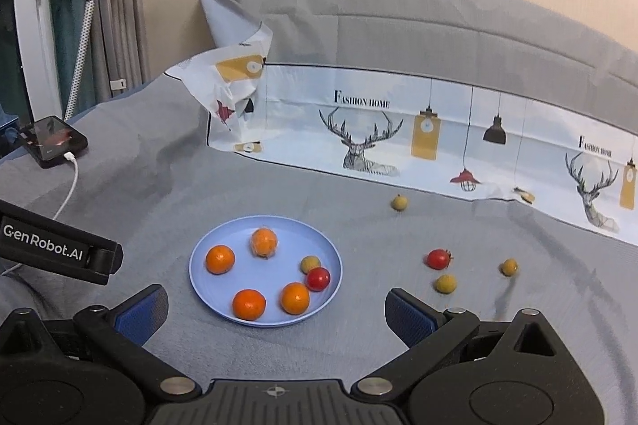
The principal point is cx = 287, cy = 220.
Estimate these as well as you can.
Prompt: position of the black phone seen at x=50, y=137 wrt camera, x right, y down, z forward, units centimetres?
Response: -33.0, -10.7, 39.6

